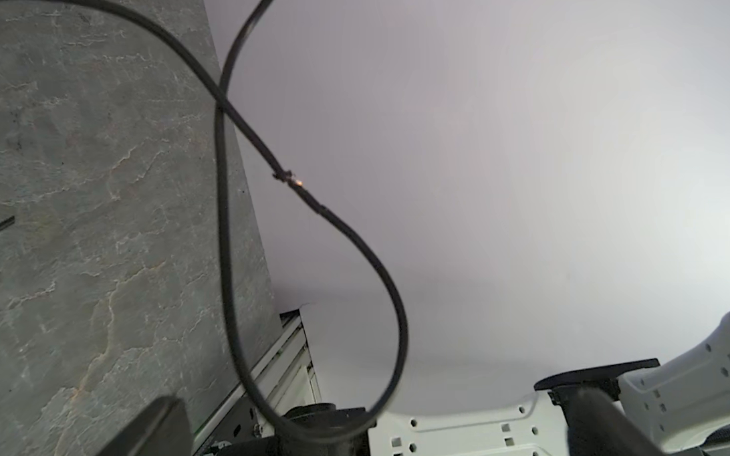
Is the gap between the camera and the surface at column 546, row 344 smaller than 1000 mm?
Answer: yes
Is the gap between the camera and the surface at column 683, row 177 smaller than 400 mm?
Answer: no
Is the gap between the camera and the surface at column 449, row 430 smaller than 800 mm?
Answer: yes
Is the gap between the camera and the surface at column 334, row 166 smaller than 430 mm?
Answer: no
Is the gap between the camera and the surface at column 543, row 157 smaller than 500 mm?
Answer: no
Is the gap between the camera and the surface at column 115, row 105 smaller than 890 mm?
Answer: yes
